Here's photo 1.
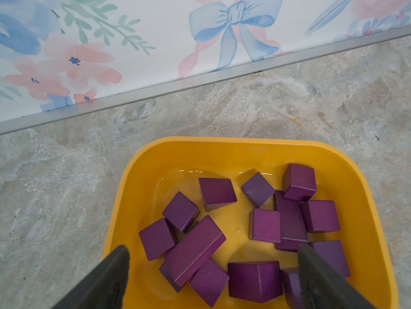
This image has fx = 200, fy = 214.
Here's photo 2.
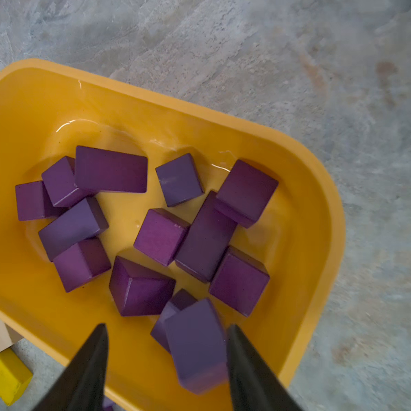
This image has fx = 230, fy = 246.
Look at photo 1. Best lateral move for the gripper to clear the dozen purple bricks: left.
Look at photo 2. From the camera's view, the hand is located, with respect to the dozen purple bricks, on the right.
